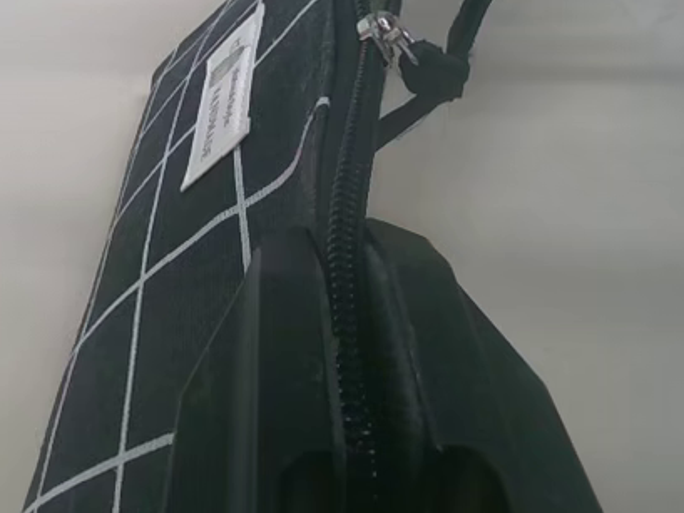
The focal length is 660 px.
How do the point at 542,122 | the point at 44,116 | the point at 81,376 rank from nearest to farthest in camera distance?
the point at 81,376 → the point at 542,122 → the point at 44,116

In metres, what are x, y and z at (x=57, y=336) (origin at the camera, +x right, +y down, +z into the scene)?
(-0.088, 0.025, 0.201)

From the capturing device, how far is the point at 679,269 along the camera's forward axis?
19.0 cm

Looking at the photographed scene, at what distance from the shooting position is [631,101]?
0.241 metres

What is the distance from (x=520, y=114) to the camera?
0.242 metres

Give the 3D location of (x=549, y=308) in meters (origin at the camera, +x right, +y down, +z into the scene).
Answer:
(0.055, 0.013, 0.186)

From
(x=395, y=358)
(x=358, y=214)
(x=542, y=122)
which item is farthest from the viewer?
(x=542, y=122)

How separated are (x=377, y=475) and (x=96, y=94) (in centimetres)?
27.4

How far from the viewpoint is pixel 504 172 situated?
8.74 inches

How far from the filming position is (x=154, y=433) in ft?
0.393

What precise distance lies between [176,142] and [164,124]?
24 millimetres

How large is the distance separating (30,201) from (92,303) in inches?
3.64

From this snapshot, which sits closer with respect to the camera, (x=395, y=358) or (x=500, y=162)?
(x=395, y=358)

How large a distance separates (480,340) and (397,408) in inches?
0.46

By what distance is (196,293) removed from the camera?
131mm

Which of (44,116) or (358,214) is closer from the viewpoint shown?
(358,214)

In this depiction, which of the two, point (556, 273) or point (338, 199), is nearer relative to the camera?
point (338, 199)

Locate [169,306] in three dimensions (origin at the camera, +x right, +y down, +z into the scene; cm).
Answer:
(-3.6, 1.0, 13.8)

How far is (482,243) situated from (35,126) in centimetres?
20.3

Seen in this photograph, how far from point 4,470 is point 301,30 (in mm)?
138

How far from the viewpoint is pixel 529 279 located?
19.2cm

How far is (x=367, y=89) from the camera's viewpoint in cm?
11.5

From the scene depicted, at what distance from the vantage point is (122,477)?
12.1cm
